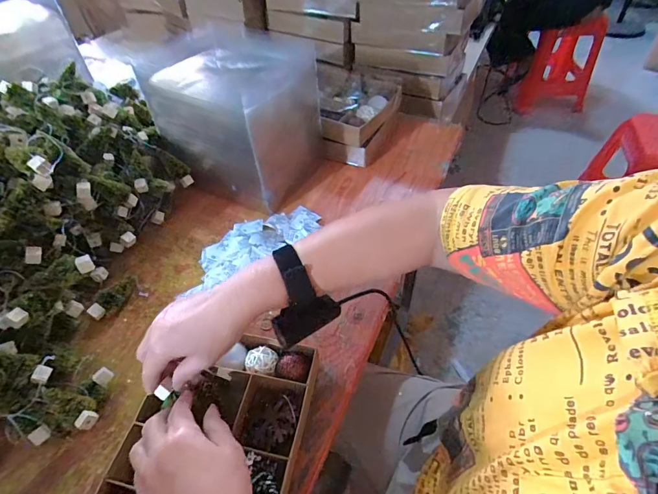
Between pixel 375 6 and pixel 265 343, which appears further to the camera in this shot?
pixel 375 6

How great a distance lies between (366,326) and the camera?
0.473 metres

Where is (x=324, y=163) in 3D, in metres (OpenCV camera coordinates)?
(-0.009, -0.151, 0.689)

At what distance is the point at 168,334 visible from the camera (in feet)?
1.124

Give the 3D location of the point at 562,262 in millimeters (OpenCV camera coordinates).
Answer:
(161, 11, 264)

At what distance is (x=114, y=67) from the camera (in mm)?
910

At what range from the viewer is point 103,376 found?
43.5 cm

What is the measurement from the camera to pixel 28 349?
1.458ft

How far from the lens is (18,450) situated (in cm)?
40.5

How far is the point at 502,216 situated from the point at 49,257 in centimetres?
50.0

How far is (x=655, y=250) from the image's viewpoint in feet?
0.694

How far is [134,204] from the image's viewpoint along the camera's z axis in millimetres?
570

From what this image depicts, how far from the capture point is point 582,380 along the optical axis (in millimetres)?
226

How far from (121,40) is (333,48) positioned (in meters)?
0.868

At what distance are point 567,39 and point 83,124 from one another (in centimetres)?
228.0

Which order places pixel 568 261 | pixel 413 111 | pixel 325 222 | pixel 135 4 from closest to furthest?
pixel 568 261, pixel 325 222, pixel 413 111, pixel 135 4

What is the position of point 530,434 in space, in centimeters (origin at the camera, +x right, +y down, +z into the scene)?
(12.8, 11.9, 24.3)

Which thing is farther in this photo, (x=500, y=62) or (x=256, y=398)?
(x=500, y=62)

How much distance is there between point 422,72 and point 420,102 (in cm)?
5.6

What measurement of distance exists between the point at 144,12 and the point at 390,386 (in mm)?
1274

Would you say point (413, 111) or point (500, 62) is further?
point (500, 62)

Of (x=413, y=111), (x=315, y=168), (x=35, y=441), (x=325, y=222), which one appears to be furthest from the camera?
(x=413, y=111)

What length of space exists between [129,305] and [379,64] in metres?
0.666
